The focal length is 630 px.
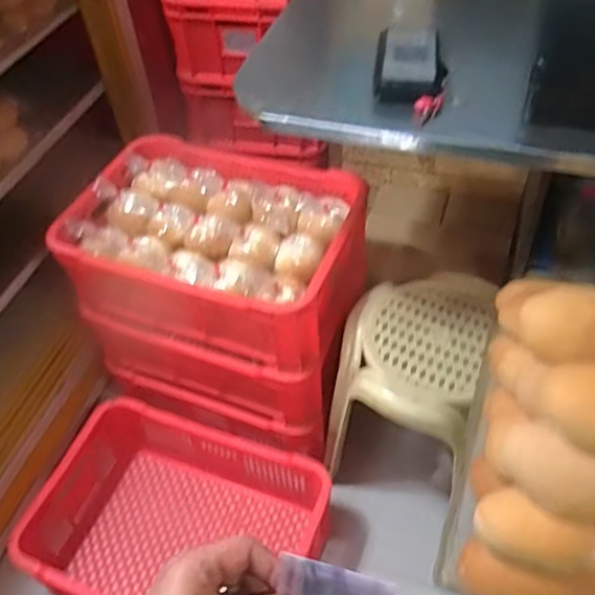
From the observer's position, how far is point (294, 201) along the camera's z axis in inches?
45.62

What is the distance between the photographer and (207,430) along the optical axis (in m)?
1.303

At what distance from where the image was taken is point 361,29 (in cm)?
104.7

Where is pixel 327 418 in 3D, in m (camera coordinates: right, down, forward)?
(0.059, 0.237, 1.228)

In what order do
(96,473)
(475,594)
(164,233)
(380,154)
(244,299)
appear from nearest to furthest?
(475,594) → (244,299) → (164,233) → (96,473) → (380,154)

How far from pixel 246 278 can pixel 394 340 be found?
0.889 ft

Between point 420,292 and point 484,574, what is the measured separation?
553 millimetres

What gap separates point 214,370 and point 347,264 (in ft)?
1.071

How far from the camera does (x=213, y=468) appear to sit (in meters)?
1.308

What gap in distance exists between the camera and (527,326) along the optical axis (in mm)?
681

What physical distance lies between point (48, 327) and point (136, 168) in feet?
1.268

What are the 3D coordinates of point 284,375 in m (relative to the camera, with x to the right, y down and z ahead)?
(-0.022, 0.137, 1.092)

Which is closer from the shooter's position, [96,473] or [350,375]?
[350,375]

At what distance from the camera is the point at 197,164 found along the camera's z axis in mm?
1225

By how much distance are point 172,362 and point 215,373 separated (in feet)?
0.298

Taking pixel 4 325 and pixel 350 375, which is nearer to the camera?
pixel 350 375

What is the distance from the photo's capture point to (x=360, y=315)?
1100mm

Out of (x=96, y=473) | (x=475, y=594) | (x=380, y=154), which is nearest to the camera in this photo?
(x=475, y=594)

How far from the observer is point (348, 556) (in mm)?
1242

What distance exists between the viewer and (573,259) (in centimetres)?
122.3

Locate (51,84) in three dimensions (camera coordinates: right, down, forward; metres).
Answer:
(-0.483, -0.419, 1.230)

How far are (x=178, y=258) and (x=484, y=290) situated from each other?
544mm

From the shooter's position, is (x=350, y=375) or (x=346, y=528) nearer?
(x=350, y=375)
